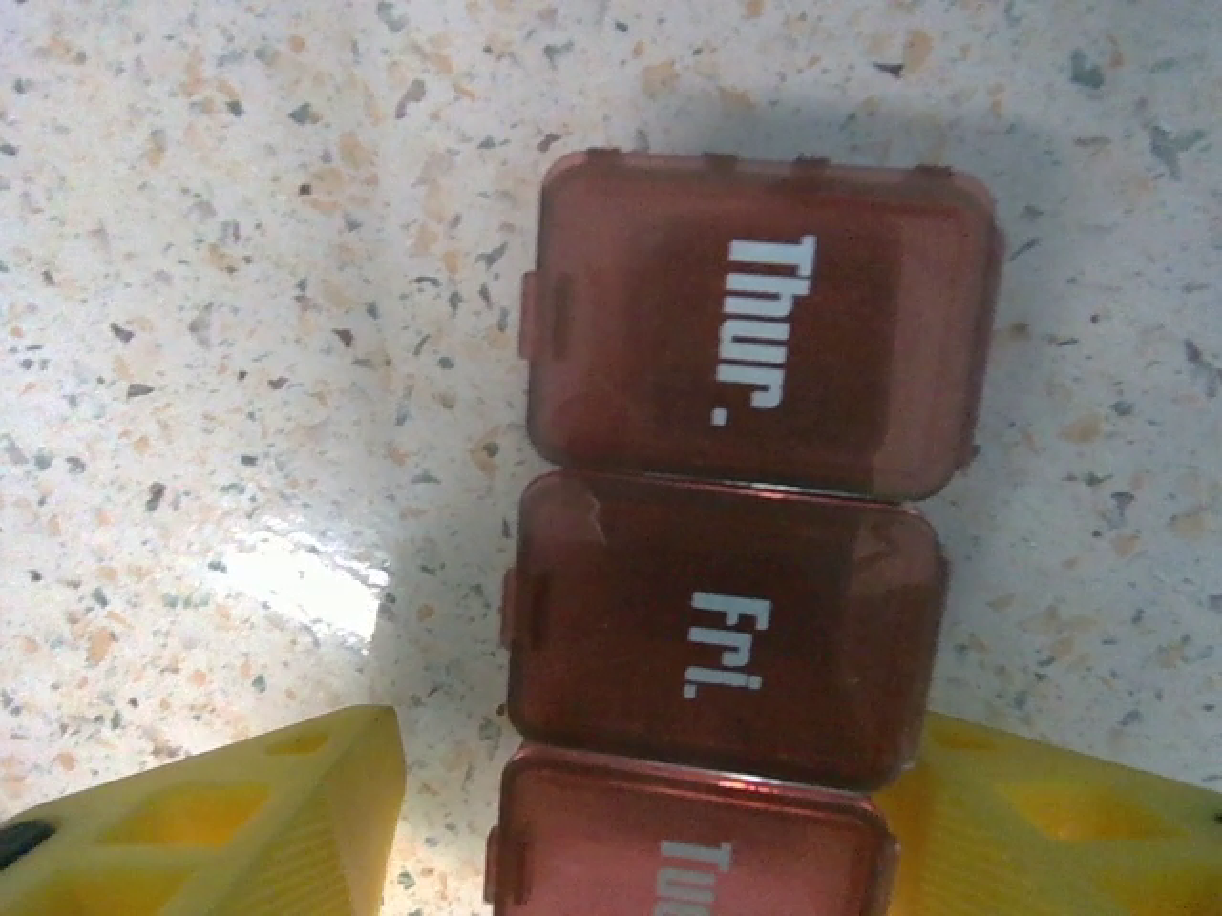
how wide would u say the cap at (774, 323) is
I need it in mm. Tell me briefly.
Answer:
To fit around the cap at (774, 323), the fingers should spread 27 mm.
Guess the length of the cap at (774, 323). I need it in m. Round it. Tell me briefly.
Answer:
The estimate for the length of the cap at (774, 323) is 0.04 m.
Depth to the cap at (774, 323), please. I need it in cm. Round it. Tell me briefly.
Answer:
In this image, the depth of the cap at (774, 323) is roughly 6 cm.
